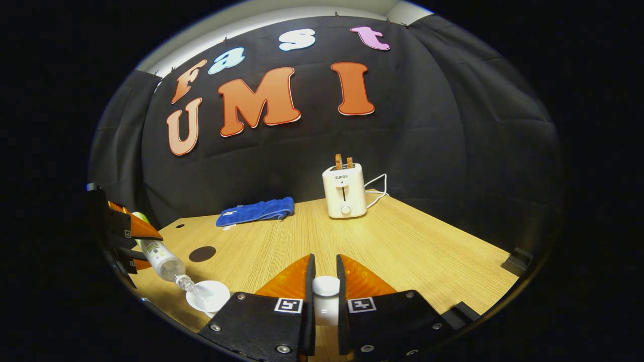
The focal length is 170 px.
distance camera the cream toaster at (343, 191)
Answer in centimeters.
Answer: 46.5
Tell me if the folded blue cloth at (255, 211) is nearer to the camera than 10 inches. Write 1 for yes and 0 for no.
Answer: 0
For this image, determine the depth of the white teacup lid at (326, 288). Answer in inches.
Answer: 3.7
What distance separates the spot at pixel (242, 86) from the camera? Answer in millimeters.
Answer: 518
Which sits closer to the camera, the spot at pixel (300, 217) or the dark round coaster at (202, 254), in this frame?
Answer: dark round coaster at (202, 254)
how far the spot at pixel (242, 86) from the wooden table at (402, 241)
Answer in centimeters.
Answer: 87.7
